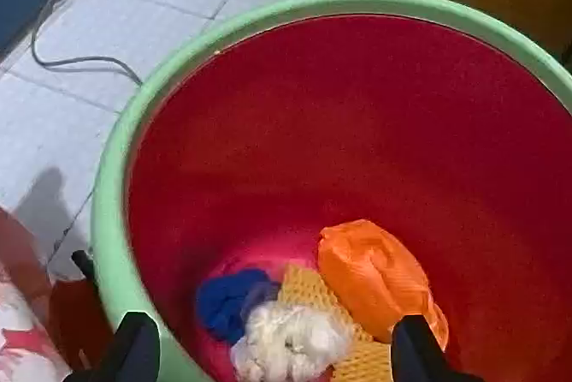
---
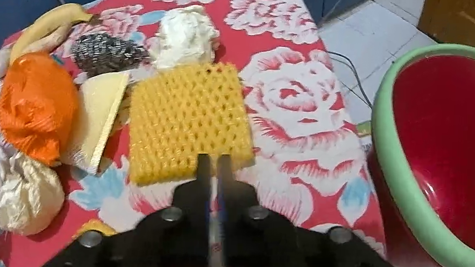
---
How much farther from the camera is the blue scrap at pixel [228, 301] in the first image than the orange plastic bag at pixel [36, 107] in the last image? 23.2 cm
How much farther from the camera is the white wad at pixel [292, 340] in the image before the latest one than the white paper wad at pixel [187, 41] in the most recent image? 16.9 cm
